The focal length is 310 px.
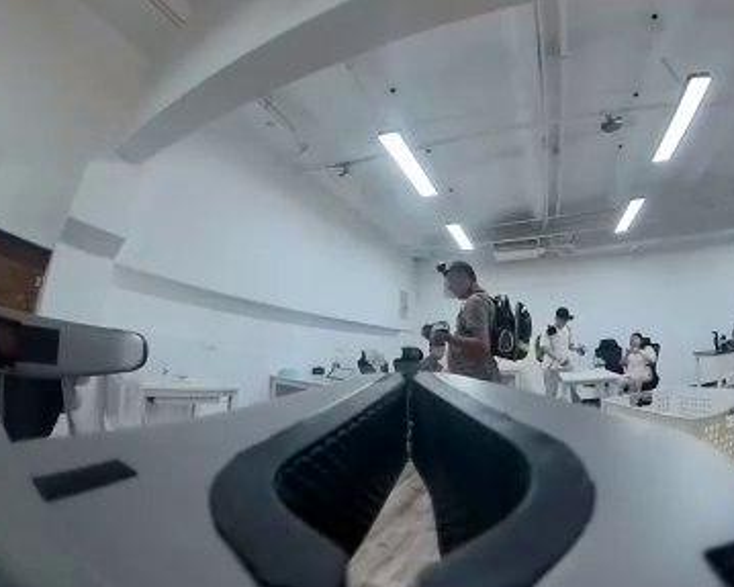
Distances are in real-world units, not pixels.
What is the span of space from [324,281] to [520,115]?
310.1cm

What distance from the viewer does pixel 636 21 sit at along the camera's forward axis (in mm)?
1353

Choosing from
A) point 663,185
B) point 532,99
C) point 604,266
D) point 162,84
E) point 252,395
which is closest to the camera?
point 162,84

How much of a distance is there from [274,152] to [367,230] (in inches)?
82.74

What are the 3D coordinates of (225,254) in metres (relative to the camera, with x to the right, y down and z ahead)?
(-1.326, -0.325, 2.818)

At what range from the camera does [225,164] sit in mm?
2715

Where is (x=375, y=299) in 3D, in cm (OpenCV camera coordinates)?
(13.3, 10.6, 519.0)

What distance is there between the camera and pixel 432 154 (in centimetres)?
346.0

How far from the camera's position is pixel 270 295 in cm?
332.0

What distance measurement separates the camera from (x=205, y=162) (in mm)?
2530

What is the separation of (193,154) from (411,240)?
4.24 m

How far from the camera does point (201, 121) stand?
53.35 inches

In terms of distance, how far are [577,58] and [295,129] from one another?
2.88 metres

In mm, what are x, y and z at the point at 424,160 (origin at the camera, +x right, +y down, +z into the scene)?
(703, -1657, 3578)

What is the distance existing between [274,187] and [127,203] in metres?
1.72

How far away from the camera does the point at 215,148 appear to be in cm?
259.7

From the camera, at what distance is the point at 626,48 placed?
1.63 metres

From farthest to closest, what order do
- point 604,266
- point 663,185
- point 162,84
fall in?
point 604,266 > point 663,185 > point 162,84

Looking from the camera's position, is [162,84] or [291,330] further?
[291,330]

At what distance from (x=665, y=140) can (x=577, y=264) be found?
3.55 m

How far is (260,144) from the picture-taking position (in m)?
3.06

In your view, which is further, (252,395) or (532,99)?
(252,395)

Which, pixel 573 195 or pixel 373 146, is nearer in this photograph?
pixel 373 146
